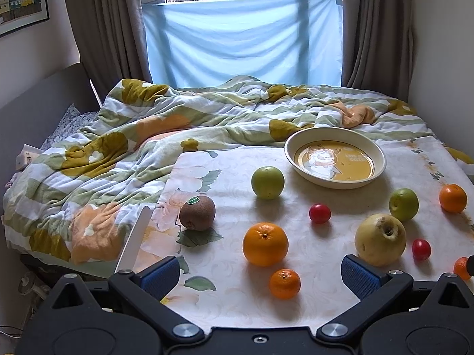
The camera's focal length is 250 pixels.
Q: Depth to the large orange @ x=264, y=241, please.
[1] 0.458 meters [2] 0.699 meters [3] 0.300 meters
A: 3
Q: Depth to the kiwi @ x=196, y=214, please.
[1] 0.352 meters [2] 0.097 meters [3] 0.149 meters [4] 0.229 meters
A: 1
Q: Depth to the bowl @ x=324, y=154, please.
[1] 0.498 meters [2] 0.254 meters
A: 1
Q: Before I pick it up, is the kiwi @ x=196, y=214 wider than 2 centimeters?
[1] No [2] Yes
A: 2
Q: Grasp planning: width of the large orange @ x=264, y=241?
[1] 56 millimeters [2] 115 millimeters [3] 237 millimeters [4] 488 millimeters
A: 1
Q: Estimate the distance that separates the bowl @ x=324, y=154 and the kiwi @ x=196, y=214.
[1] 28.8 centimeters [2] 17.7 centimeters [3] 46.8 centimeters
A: 1
